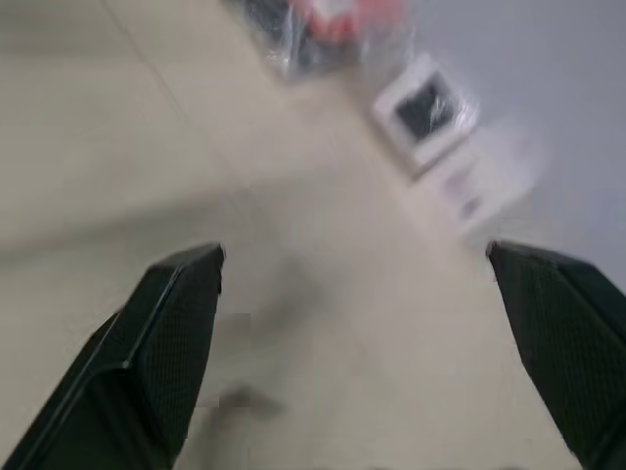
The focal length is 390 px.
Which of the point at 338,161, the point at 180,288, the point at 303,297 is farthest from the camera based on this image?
the point at 338,161

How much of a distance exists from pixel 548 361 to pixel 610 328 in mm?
17

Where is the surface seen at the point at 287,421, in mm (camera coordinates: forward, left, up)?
(141, 9, -69)

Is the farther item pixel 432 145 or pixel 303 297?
pixel 432 145

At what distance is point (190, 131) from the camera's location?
0.781 feet

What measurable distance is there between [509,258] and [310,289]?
13.4 centimetres

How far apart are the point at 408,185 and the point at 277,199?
0.551 feet

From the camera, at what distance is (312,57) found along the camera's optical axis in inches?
14.54

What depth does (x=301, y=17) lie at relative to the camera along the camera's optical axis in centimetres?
33.8

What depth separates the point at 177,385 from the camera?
0.232 feet

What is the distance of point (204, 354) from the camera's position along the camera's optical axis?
3.31 inches

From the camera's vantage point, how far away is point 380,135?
368 mm

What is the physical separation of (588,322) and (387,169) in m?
0.307

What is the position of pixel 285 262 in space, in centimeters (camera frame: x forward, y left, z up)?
(21.7, 1.4, -1.6)

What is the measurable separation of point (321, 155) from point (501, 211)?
17.1 cm

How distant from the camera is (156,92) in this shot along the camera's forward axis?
0.793ft

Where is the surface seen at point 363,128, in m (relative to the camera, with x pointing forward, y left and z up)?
(0.370, -0.050, 0.100)

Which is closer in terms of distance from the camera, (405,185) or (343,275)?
(343,275)

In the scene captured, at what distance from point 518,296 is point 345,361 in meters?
0.117

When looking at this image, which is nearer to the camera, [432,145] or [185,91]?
[185,91]

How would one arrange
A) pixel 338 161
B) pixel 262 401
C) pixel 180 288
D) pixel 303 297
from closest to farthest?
1. pixel 180 288
2. pixel 262 401
3. pixel 303 297
4. pixel 338 161

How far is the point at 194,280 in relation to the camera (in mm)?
80

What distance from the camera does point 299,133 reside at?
0.307 meters
